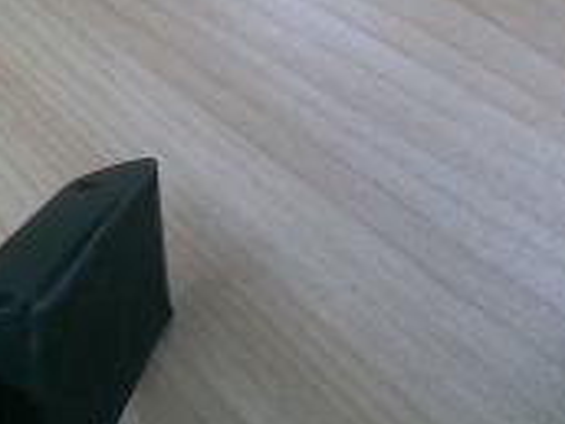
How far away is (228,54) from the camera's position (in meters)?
0.13

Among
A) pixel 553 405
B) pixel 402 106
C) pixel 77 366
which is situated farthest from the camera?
pixel 402 106

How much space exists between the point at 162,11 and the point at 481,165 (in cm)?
6.5

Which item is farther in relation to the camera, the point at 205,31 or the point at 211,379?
the point at 205,31

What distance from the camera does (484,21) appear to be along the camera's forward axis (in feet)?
0.41

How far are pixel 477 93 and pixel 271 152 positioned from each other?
0.04 meters

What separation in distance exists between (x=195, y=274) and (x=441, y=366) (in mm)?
39

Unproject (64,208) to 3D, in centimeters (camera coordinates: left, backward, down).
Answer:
(2.3, -8.0, -0.1)

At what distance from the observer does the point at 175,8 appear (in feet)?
0.43

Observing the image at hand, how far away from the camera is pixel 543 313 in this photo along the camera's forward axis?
103 mm

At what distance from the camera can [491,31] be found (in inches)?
4.90

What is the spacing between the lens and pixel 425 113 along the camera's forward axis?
0.12 metres

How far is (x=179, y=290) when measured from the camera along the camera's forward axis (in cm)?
11.0

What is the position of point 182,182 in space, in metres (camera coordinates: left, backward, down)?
(0.016, -0.117, -0.005)

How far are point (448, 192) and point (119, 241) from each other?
55 mm

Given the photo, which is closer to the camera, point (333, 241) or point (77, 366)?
point (77, 366)

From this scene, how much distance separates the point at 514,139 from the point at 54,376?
0.263 feet

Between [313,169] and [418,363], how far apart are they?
35mm

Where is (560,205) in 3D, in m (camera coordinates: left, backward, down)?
(-0.044, -0.109, -0.001)

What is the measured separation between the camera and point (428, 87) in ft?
0.40

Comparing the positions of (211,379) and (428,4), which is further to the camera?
(428,4)

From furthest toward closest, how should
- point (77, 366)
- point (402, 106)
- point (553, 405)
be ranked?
point (402, 106)
point (553, 405)
point (77, 366)

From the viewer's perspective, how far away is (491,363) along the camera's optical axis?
10.1 cm
